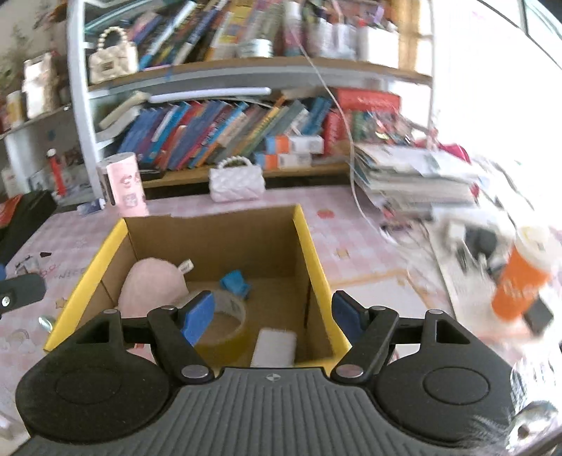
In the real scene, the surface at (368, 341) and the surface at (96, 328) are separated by 3 in, point to point.
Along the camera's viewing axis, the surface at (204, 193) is 26 in out.
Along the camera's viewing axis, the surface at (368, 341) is 3 in out.
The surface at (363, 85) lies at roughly 30 in from the camera.
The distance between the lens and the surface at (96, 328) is 3 in.
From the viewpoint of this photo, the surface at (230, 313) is 12 in away.
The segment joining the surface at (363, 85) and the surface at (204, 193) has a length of 26 in.
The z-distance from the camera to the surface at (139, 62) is 19 in.
